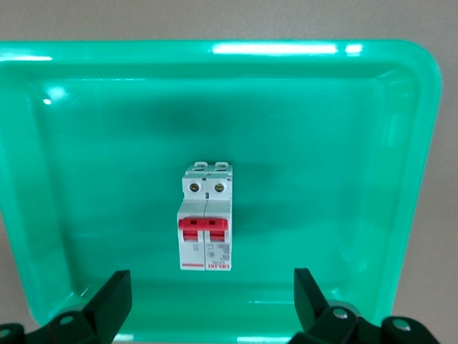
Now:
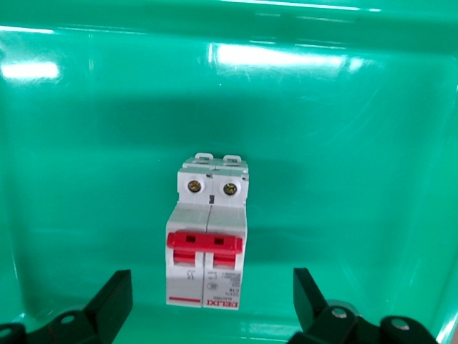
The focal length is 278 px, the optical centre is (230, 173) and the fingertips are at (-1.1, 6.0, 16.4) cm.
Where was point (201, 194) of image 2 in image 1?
[199, 192]
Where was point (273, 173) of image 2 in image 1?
[253, 173]
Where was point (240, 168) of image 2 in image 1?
[226, 171]
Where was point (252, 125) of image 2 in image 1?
[235, 137]
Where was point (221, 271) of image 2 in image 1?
[215, 243]
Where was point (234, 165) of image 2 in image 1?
[222, 169]
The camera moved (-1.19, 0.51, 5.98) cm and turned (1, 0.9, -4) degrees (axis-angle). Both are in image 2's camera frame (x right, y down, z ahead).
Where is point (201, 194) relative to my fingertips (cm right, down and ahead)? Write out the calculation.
Same point in image 1: (199, 192)
Lens distortion: small
With the camera's turn undone = (199, 192) rotated by (-1, -0.9, 4) degrees = (193, 195)
Parallax in x = 193 − 201 = -8 px, too small to triangulate
Depth ≈ 14.5 cm
Right of the camera = (x − centre x) × depth / focal length = (201 − 230) × 14.5 / 278 = -1.5 cm
Down from the camera = (y − centre y) × depth / focal length = (194 − 173) × 14.5 / 278 = 1.1 cm
Offset = (right, down, depth) − fingertips = (-1.5, 1.1, 14.5) − (-1.1, 6.0, 16.4) = (-0.4, -4.9, -1.9) cm
Between the fingers? no
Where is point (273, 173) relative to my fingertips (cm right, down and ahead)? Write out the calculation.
Same point in image 1: (253, 173)
Lens distortion: small
With the camera's turn undone = (253, 173) rotated by (-1, -0.9, 4) degrees = (248, 179)
Parallax in x = 248 − 273 = -25 px
Pixels from centre = 248 − 230 = 18 px
Depth = (focal length × move right − pixels from centre × move ahead) / parallax = (278 × (-1.19) − 18 × 5.98) / (-25) = (-330.82 − 107.64) / (-25) = -438.46 / (-25) = 17.5 cm
Right of the camera = (x − centre x) × depth / focal length = (273 − 230) × 17.5 / 278 = 2.7 cm
Down from the camera = (y − centre y) × depth / focal length = (173 − 173) × 17.5 / 278 = 0.0 cm
Offset = (right, down, depth) − fingertips = (2.7, 0.0, 17.5) − (-1.1, 6.0, 16.4) = (3.8, -6.0, 1.1) cm
Between the fingers? no
